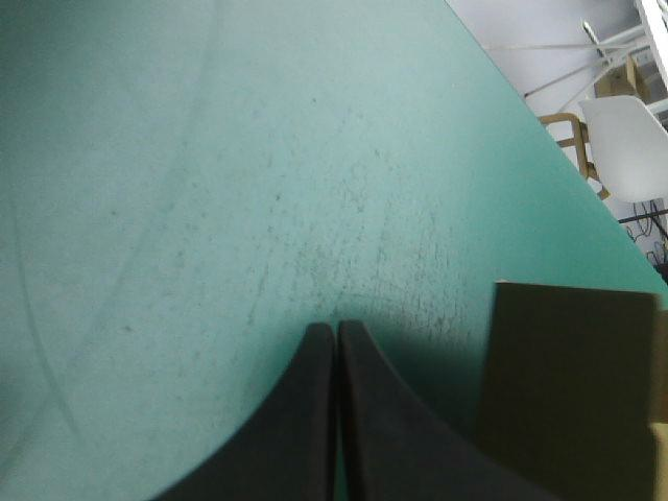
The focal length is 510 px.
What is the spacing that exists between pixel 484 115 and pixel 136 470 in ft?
1.575

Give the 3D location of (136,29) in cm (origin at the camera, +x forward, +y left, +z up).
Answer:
(26.8, 10.0, 10.1)

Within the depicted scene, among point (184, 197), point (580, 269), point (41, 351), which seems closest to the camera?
point (41, 351)

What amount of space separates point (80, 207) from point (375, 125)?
0.240 m

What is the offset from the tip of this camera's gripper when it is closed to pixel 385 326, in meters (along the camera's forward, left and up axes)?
(0.230, -0.036, -0.038)

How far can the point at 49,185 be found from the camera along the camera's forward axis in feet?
0.714

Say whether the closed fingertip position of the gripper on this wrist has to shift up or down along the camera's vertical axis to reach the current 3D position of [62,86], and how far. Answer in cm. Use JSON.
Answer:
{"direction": "up", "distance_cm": 9.3}

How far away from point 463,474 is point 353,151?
0.324m

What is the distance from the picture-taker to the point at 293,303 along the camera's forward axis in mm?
297

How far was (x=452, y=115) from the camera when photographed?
19.92 inches

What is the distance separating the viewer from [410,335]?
14.47 inches

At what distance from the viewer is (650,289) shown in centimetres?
85.2

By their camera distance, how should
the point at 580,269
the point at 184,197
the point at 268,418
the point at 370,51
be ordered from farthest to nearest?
the point at 580,269
the point at 370,51
the point at 184,197
the point at 268,418

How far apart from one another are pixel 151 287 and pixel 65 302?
0.037 meters

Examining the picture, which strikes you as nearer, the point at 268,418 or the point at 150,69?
the point at 268,418

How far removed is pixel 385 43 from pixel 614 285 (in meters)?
0.503

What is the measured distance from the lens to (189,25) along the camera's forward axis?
0.295 m

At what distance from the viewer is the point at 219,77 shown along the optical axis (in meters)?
0.301

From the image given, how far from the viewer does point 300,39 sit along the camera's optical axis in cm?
36.4

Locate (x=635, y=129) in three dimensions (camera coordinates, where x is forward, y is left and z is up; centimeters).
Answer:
(229.2, -134.0, 41.7)

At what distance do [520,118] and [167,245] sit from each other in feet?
1.686

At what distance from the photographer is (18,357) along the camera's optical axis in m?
0.194

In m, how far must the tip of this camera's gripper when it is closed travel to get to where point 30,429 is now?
0.139

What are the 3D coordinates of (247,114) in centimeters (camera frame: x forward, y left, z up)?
(31.0, 4.9, 6.6)

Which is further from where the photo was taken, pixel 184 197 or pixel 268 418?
pixel 184 197

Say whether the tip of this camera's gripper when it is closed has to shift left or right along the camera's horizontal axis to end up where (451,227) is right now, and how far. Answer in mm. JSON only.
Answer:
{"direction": "right", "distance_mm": 104}
